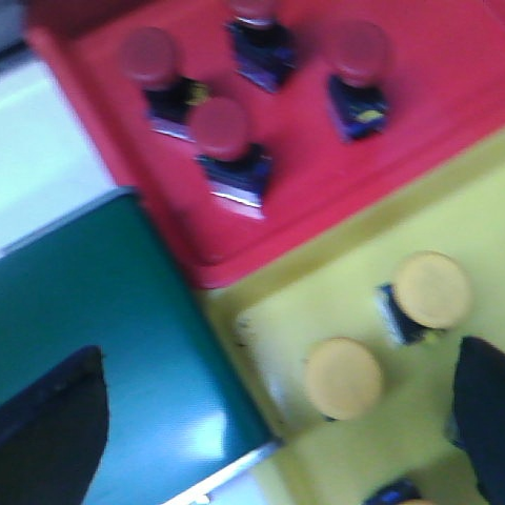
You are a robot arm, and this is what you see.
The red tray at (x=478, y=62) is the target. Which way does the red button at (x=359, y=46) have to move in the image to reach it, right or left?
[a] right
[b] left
[a]
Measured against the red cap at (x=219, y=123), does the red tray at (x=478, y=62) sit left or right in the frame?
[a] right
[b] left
[a]
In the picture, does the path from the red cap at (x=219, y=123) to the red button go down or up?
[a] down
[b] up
[b]
